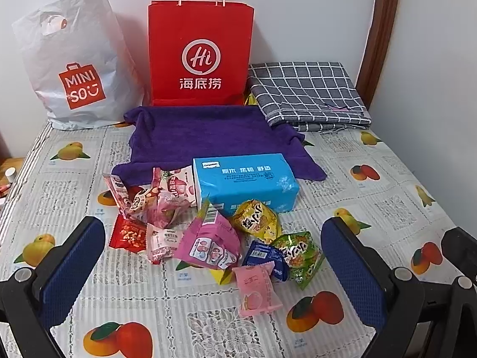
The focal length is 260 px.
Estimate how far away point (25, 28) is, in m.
0.395
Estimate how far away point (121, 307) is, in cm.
25.9
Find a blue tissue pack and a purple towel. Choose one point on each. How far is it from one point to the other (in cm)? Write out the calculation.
Blue tissue pack: at (246, 183), depth ≈ 37.7 cm
Purple towel: at (201, 136), depth ≈ 56.1 cm
Offset in the image plane ≈ 10.3 cm
Depth offset = 56.1 - 37.7 = 18.4 cm
Distance = sqrt(offset in the image plane^2 + depth offset^2) = sqrt(10.3^2 + 18.4^2) = 21.1 cm
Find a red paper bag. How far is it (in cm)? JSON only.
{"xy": [200, 54], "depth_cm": 54.5}
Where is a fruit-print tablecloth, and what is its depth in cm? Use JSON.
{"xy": [218, 329], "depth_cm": 24.8}
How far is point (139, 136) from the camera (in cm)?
50.0
